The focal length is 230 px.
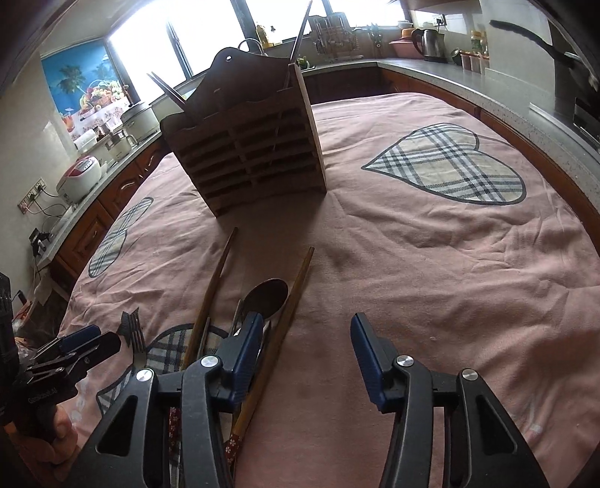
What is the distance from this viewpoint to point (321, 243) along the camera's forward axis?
0.192 m

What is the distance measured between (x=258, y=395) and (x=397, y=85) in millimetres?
1125

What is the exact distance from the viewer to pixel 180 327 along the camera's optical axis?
0.174m

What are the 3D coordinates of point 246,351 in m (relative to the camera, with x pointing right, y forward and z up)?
(-0.024, 0.087, -0.038)

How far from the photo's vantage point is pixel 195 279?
0.207 meters

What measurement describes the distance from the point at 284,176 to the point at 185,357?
7.67 inches

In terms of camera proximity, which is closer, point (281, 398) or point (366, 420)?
point (366, 420)

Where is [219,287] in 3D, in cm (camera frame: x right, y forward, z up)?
(-7.4, 19.0, -2.6)

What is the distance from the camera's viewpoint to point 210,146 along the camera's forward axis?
0.657 feet

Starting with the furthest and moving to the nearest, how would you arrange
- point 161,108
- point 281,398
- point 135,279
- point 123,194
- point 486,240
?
point 161,108 > point 123,194 > point 135,279 > point 486,240 > point 281,398

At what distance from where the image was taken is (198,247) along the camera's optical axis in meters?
0.237

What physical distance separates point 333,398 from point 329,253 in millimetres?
108

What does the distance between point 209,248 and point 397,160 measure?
23.9 cm

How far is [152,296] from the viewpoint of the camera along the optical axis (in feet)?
0.677

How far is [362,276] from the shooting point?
6.30 inches

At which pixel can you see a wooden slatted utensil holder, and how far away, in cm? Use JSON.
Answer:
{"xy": [255, 149], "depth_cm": 20.6}

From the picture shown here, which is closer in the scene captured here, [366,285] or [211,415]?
[211,415]

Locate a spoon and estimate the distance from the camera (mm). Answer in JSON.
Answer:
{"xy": [268, 296], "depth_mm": 151}

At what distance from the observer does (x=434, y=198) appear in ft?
0.624
